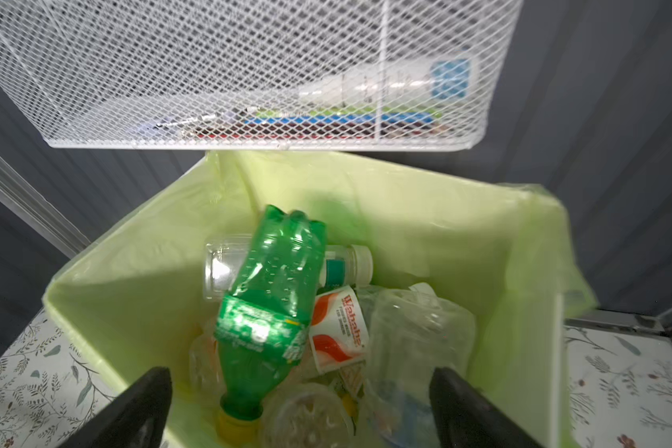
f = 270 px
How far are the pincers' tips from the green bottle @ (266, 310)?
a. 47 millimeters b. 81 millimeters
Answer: b. 81 millimeters
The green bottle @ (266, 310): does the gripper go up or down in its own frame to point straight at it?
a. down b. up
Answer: a. down
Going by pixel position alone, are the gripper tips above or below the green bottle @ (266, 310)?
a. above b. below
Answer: b. below
